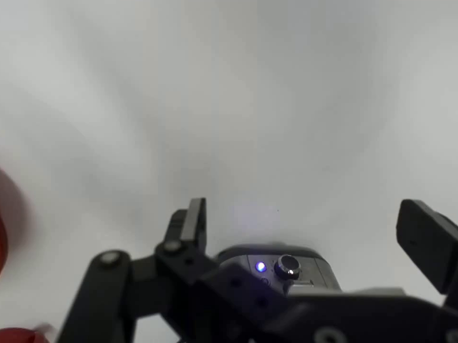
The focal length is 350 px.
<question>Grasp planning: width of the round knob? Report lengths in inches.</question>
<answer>1.1 in wide.</answer>
